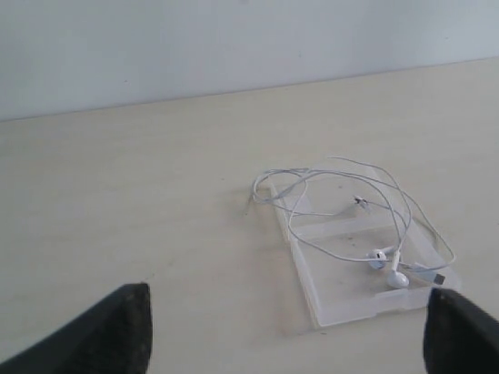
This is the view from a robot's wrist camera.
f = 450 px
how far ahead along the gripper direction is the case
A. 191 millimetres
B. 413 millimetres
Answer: A
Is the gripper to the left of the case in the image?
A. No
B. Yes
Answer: B
